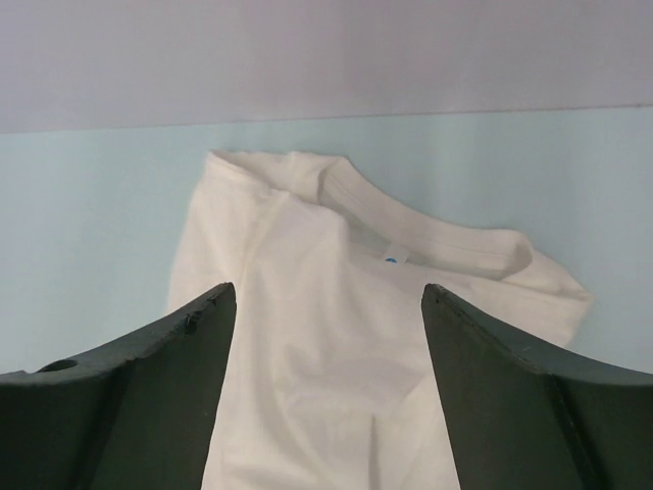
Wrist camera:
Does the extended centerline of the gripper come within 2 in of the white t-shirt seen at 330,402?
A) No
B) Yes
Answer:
A
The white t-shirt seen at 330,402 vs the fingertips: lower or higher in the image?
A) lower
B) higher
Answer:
A
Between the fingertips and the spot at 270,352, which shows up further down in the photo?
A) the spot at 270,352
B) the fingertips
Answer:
A
